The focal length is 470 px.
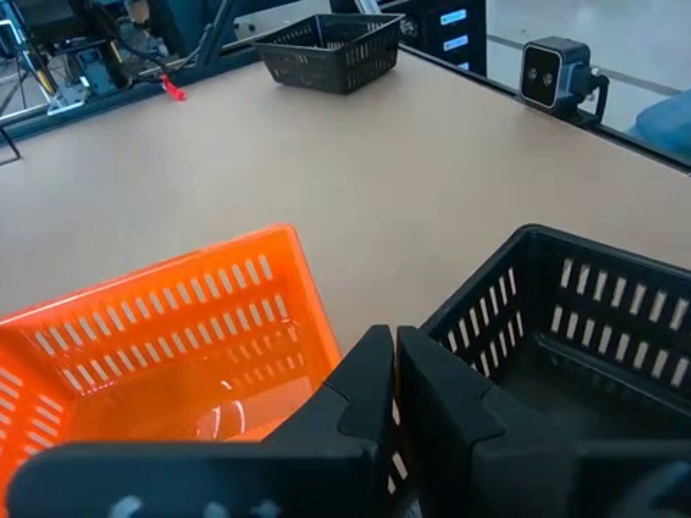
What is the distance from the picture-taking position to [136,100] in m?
0.62

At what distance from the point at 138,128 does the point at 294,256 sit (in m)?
0.41

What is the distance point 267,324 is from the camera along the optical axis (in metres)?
0.25

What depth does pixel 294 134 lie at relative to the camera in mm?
434

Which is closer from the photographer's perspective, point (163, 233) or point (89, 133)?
point (163, 233)

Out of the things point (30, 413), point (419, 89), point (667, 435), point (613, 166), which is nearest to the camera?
point (667, 435)

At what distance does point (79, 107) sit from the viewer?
2.010ft

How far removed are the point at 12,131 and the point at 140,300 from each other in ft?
1.75

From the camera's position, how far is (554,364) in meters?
0.20

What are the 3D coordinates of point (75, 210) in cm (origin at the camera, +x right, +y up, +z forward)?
(-23.2, 4.1, 40.2)

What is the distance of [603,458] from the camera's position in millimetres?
34

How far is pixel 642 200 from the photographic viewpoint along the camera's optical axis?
0.28 m

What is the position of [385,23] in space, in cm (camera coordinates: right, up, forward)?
(4.6, 27.0, 53.4)

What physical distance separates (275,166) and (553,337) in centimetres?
26.8

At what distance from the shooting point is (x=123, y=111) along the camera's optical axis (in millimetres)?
592

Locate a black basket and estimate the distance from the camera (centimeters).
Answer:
(635,346), 18.0 centimeters

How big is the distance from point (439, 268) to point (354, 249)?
0.06 metres

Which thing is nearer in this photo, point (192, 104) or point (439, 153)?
point (439, 153)

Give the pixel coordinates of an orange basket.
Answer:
[160, 346]
